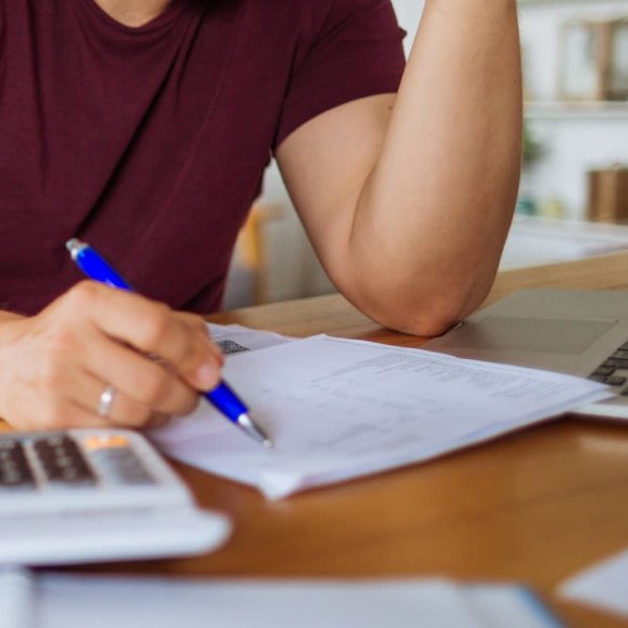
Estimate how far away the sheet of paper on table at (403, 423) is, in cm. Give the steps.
Opposite edges: (151, 434), (610, 394)
Real size ~ 26.7 cm
Size in pixels = sqrt((610 - 151)**2 + (434 - 394)**2) = 461 px
Focal length ~ 1050 px
Distance from the camera = focal length * real size / size in pixels = 1050 * 26.7 / 461 = 60.8 cm
